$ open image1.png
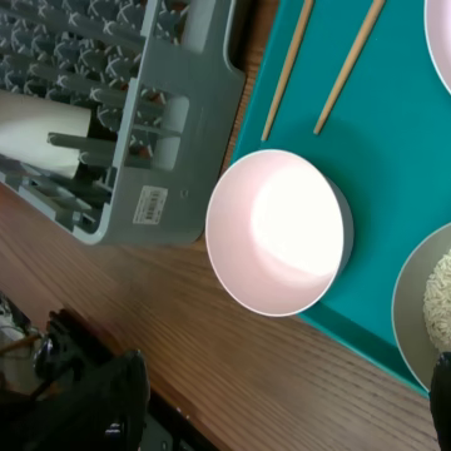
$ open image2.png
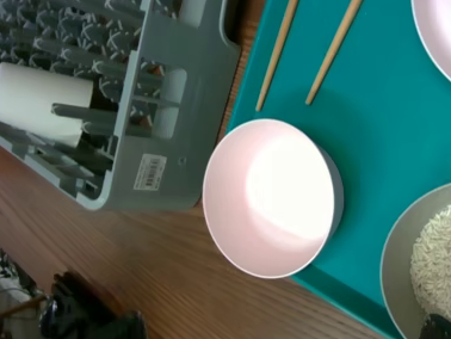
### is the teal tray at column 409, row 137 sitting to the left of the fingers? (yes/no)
No

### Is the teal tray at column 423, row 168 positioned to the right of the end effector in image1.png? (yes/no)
Yes

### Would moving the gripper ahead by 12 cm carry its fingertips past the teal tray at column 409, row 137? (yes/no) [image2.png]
No

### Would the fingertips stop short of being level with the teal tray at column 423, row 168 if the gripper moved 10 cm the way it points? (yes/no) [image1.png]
Yes

